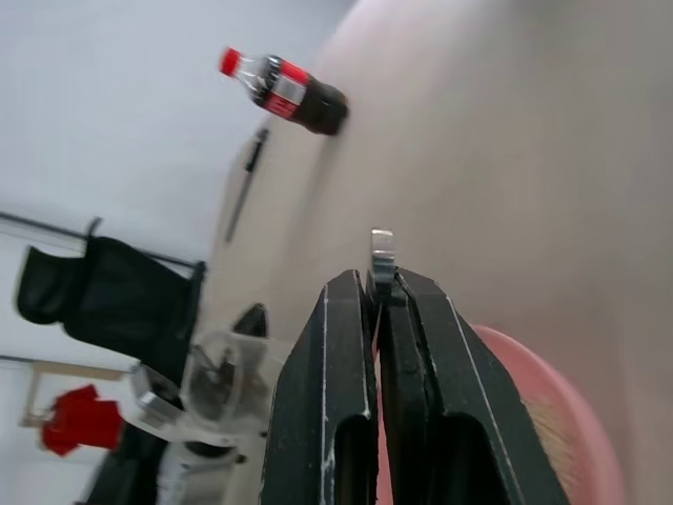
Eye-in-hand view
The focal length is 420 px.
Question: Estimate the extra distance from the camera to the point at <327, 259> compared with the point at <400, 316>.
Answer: 14.7 inches

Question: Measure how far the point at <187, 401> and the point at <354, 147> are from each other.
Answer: 12.4 inches

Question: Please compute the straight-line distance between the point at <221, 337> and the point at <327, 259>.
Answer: 6.3 inches

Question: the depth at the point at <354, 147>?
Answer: 18.8 inches

